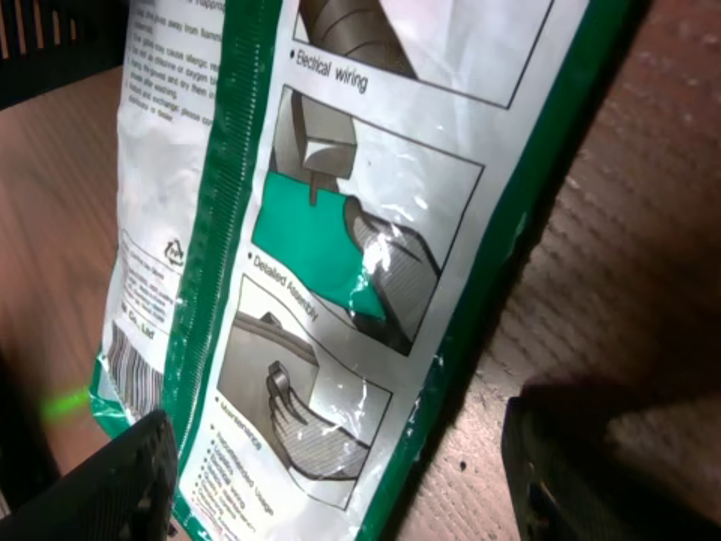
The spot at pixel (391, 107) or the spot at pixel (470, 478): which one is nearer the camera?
The spot at pixel (391, 107), I think.

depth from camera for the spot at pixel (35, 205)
About 24 cm.

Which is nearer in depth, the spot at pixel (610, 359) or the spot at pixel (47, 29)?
The spot at pixel (610, 359) is closer.

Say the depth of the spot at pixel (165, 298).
Depth: 14 cm.

